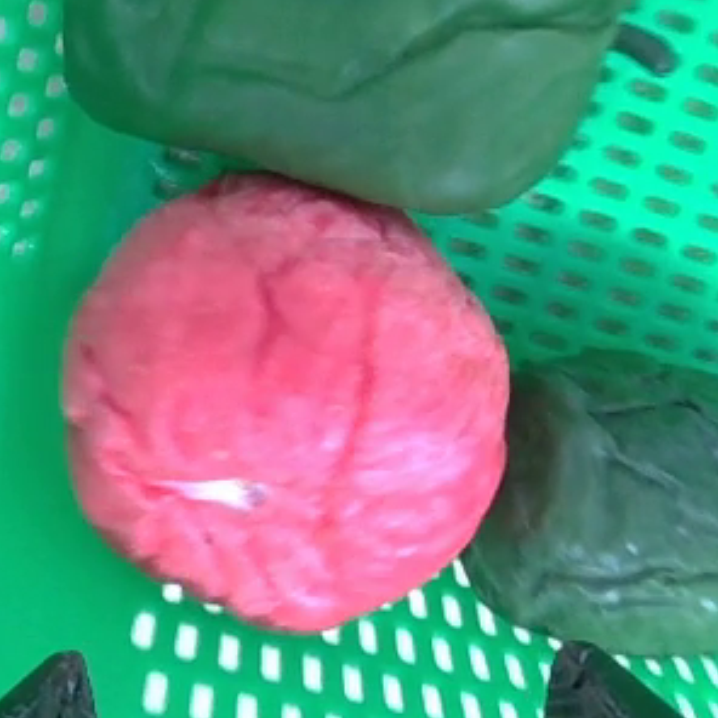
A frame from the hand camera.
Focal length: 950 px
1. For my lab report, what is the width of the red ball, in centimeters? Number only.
6.6
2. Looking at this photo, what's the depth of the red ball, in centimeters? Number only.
12.9
